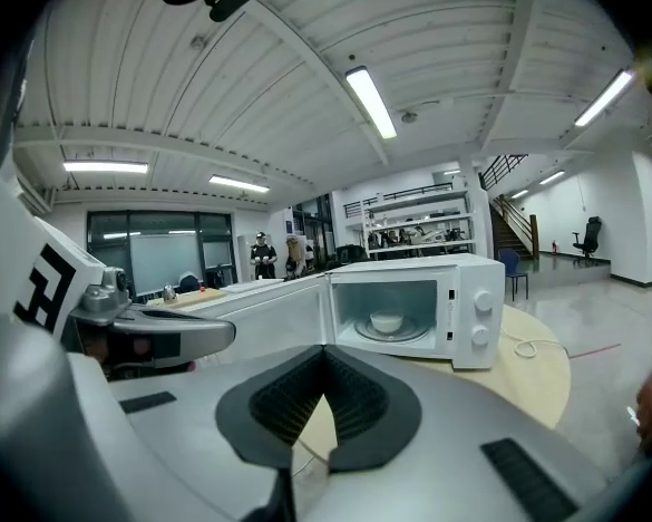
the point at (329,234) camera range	18 feet
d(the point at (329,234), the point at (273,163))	10 feet
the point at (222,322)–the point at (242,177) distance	13 feet
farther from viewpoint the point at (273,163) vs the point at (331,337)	the point at (273,163)
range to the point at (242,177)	10 feet
